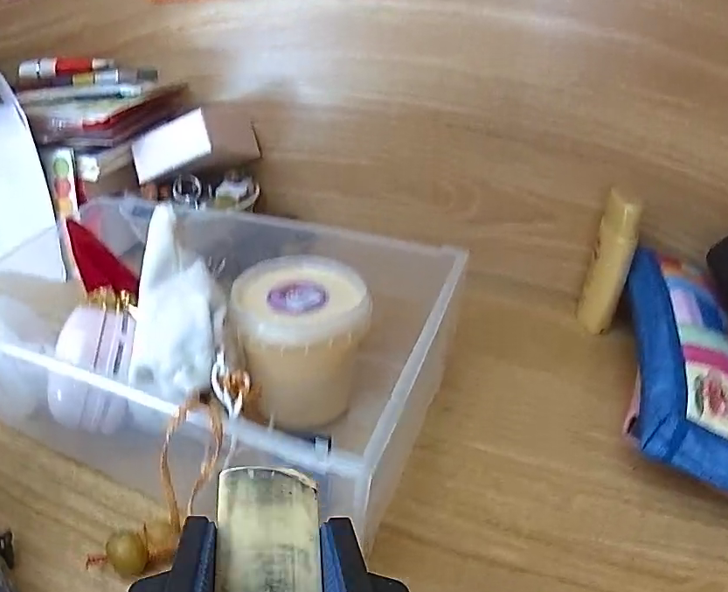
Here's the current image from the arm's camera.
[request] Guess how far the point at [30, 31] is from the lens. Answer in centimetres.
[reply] 42.6 centimetres
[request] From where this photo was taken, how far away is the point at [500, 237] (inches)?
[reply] 16.4 inches
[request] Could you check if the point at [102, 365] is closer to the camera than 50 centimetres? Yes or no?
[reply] Yes
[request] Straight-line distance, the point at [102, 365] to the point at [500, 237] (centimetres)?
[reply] 30.7 centimetres
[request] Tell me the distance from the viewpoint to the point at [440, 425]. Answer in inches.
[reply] 11.3 inches
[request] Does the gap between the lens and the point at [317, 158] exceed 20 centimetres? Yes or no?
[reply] Yes
